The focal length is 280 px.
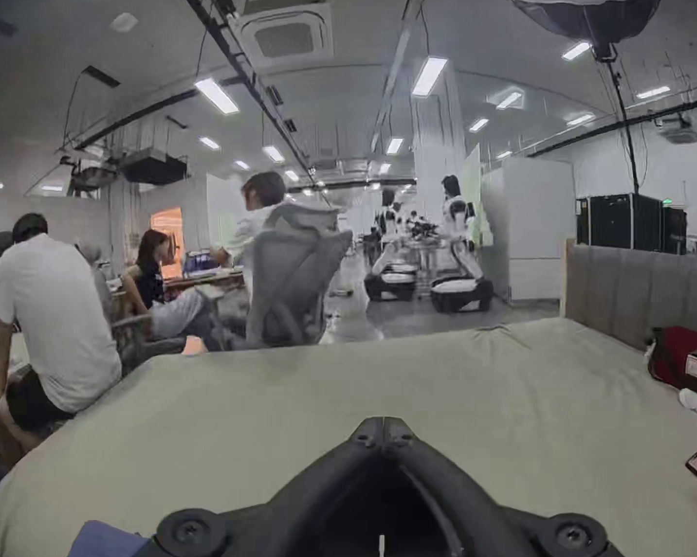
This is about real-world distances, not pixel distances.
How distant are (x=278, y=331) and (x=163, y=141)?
7.254 meters

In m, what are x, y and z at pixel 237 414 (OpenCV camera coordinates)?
(-0.302, 0.348, 0.638)

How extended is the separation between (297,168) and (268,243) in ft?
25.536

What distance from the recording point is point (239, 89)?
508.5 centimetres

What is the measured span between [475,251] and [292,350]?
3.000 m

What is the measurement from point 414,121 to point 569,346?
6125 mm

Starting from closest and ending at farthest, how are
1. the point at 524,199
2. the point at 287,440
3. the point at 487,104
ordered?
the point at 287,440, the point at 524,199, the point at 487,104

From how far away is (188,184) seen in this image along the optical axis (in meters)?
6.205

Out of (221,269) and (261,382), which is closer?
(261,382)

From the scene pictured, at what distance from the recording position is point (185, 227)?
20.812 feet

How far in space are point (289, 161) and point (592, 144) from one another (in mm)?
8472

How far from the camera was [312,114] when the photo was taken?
691.3cm

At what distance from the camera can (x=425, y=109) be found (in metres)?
5.389

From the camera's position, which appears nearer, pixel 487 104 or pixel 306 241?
pixel 306 241

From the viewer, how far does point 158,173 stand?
555.5 centimetres

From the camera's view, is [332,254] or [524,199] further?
[524,199]

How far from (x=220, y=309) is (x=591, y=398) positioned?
4.278 feet

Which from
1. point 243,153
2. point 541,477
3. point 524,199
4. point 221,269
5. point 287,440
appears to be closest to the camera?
point 541,477

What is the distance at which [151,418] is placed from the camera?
60.7 cm

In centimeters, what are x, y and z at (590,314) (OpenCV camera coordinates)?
(100.3, 13.0, 84.9)

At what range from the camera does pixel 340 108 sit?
6.669 m

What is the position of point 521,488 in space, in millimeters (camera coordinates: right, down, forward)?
(275, 343, 302)

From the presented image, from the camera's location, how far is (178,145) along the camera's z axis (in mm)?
6056
